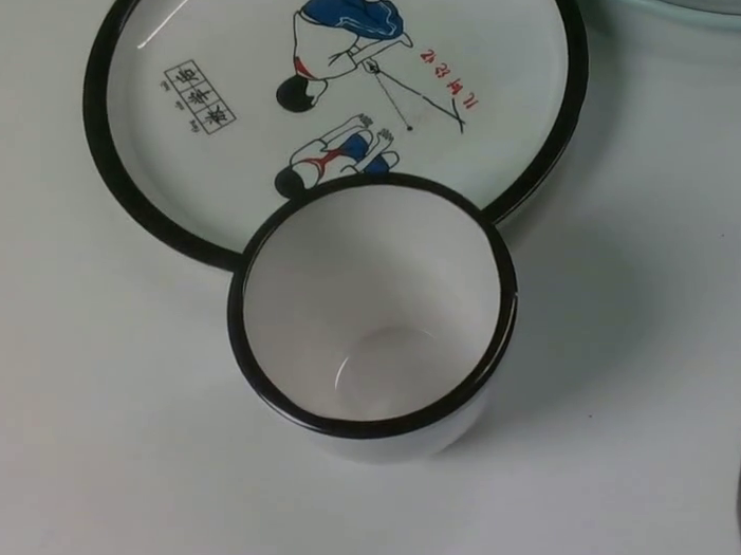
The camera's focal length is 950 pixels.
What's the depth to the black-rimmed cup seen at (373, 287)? 30.1 cm
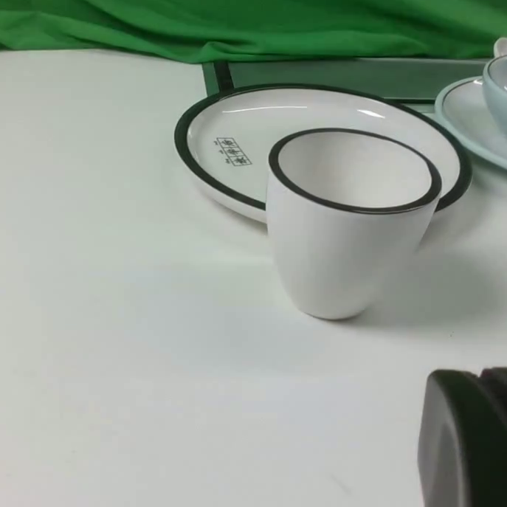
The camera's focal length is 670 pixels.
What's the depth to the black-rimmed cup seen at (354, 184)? 33.3 cm
